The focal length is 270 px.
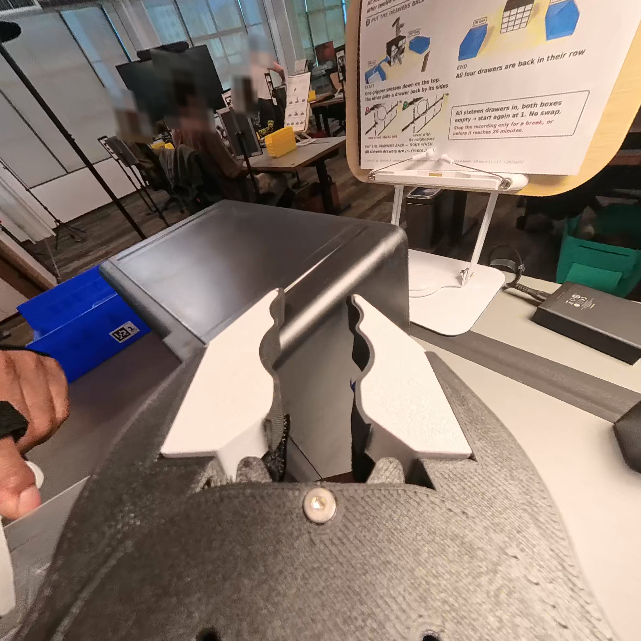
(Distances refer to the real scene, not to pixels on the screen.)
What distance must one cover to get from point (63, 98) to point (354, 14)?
7.61 metres

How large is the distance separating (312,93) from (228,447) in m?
6.35

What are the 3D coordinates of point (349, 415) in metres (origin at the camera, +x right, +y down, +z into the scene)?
(0.023, 0.076, 0.216)

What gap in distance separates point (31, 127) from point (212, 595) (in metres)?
7.88

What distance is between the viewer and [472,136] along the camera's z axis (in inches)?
12.48

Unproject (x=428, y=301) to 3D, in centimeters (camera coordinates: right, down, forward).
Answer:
(17.0, -3.0, 42.2)

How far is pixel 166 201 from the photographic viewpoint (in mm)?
4661

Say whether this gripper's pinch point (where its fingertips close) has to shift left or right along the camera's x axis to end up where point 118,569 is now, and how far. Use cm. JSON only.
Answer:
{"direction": "left", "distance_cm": 3.0}

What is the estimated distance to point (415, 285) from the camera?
44.8 centimetres

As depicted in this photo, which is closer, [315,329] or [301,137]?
[315,329]

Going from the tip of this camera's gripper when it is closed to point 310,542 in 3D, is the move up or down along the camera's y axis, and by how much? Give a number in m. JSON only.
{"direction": "down", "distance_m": 0.052}

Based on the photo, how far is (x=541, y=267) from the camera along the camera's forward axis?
5.204 ft

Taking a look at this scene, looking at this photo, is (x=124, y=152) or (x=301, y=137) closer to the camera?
(x=301, y=137)

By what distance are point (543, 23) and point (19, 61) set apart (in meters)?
7.86

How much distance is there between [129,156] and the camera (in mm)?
3240

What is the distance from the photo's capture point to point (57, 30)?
4658 millimetres

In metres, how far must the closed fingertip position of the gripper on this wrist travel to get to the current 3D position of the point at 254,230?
0.12

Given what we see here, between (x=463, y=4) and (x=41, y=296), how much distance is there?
833 mm

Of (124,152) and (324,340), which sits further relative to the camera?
(124,152)

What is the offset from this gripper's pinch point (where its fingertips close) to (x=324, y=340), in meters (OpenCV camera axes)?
(0.004, 0.027, 0.006)

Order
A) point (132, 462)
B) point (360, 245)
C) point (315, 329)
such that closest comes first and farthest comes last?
point (132, 462), point (315, 329), point (360, 245)

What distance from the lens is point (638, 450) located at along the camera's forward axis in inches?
8.74

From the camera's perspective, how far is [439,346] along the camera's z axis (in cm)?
36.3

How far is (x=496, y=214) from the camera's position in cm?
211.0

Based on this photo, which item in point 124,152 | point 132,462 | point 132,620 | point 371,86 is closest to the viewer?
point 132,620

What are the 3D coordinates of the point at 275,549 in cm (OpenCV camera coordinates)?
(-0.7, 3.8, 4.5)

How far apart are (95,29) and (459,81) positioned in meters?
8.10
